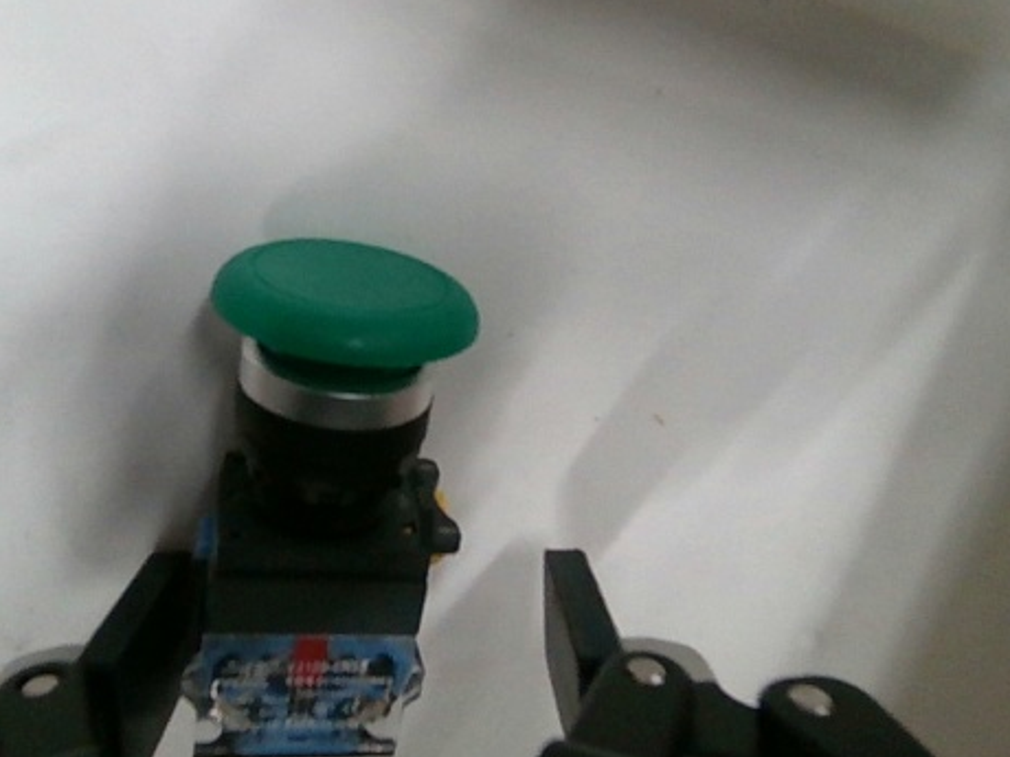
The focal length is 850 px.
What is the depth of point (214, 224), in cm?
14.0
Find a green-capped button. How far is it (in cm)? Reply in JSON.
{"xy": [339, 303], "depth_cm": 11.8}
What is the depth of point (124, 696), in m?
0.120
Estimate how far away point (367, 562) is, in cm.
12.5
